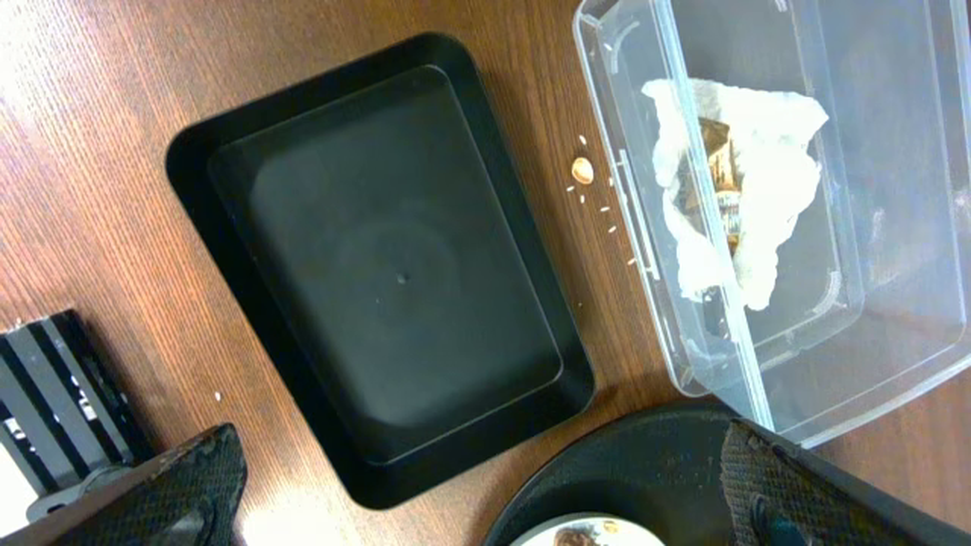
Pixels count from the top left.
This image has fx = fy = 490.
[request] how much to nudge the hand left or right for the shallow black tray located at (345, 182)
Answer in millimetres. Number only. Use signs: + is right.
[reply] -95
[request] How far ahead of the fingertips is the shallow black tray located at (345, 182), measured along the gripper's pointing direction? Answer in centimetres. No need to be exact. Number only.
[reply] 25
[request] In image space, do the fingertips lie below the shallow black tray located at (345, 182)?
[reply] yes
